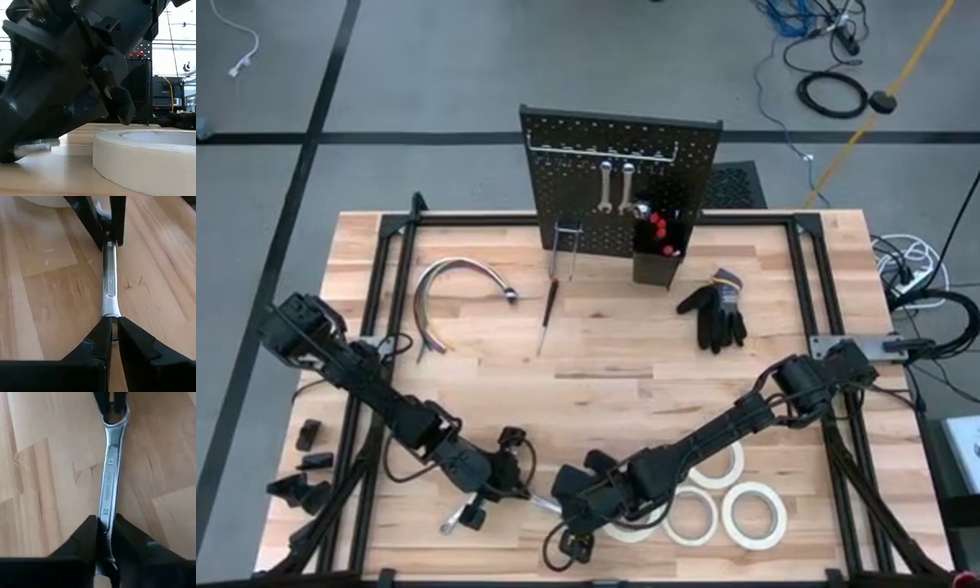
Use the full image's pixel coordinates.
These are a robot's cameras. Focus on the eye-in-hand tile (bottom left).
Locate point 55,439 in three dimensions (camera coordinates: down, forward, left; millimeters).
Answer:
(-31, 108, 27)

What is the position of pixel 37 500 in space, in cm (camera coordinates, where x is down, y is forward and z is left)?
(0.6, 10.5, 3.7)

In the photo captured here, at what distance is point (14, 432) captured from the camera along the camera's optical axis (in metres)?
0.118

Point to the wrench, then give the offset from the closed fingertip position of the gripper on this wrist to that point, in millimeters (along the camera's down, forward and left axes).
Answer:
[110,468], offset (-30, -17, -2)

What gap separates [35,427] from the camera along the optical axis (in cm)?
11.3

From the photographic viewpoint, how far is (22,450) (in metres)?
0.114

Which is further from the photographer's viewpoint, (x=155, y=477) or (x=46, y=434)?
(x=46, y=434)

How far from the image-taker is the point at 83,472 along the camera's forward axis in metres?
0.098

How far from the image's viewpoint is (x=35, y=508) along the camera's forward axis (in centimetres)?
10.5

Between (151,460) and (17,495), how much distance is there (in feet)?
0.272

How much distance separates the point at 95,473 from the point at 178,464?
0.041 meters

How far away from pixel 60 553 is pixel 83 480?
47 millimetres

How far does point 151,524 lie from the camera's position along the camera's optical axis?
3.41 inches

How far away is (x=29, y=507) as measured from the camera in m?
0.106

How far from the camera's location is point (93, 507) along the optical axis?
0.307ft

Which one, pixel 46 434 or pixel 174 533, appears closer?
pixel 174 533

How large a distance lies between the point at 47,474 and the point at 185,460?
76mm
